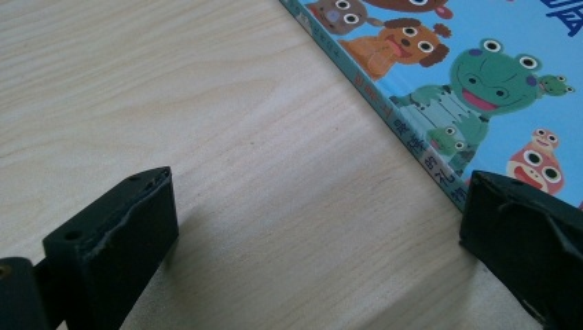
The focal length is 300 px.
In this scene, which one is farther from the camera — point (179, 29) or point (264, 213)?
point (179, 29)

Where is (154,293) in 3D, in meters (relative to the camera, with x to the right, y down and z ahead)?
(-0.042, 0.040, 0.092)

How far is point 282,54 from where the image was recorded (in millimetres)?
133

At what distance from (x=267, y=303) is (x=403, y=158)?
0.07m

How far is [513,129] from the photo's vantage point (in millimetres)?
106

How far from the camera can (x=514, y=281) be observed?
7.0cm

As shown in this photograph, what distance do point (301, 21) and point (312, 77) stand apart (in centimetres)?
3.4

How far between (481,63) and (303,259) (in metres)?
0.10

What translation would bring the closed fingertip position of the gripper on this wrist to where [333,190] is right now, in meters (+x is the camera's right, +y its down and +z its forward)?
(0.005, 0.001, -0.008)

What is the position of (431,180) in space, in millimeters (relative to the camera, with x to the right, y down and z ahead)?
(50, 6, 106)

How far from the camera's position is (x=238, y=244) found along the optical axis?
98 millimetres

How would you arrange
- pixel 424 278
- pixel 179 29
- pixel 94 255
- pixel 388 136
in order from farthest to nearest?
pixel 179 29 → pixel 388 136 → pixel 424 278 → pixel 94 255

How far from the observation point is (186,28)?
0.14 m

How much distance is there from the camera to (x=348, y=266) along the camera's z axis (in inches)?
3.71

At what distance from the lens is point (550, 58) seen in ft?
0.39

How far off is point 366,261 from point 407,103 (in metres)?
0.06

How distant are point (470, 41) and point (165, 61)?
132mm

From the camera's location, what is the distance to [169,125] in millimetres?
118

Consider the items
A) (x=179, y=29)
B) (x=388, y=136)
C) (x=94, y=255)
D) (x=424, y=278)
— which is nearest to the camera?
(x=94, y=255)

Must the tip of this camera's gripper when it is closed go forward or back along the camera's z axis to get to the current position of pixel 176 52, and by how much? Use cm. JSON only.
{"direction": "forward", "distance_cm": 2.1}

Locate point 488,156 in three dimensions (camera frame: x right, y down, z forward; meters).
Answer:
(0.068, -0.003, 0.102)

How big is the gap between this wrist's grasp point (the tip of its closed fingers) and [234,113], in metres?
0.04

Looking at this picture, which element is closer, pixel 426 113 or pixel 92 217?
pixel 92 217

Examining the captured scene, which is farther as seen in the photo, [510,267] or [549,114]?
[549,114]

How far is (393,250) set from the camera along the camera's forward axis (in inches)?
3.77

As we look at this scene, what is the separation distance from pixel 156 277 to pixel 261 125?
6.4 centimetres

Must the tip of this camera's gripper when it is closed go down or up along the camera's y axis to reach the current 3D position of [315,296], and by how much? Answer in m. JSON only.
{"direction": "down", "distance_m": 0.032}
